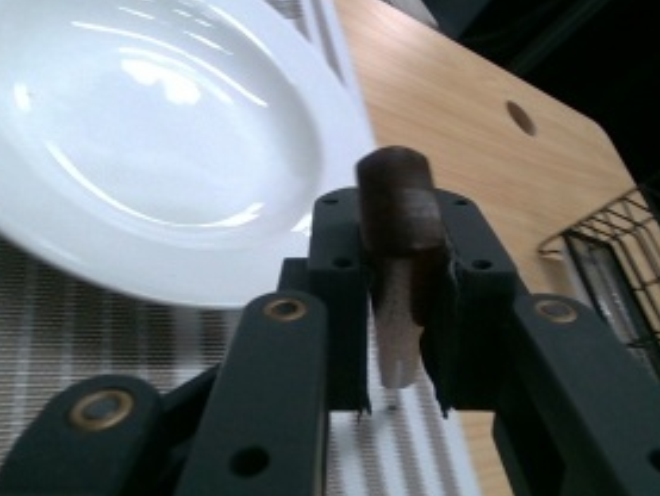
[INFO] the point at x=396, y=58 range from camera: 45.5 cm
[INFO] front-most of the point at x=461, y=113, the point at x=251, y=63: The point at x=251, y=63
[INFO] depth of the point at x=108, y=67: 24.9 cm
[INFO] distance from camera to the point at x=277, y=242: 23.1 cm
[INFO] straight-line distance the point at x=251, y=63 to the point at x=108, y=67: 7.6 cm
[INFO] camera-to-point at x=477, y=242 distance: 8.7 cm
[INFO] camera-to-point at x=234, y=320 distance: 22.9 cm
[INFO] straight-line distance the point at x=277, y=242 to the point at x=461, y=113: 30.9 cm
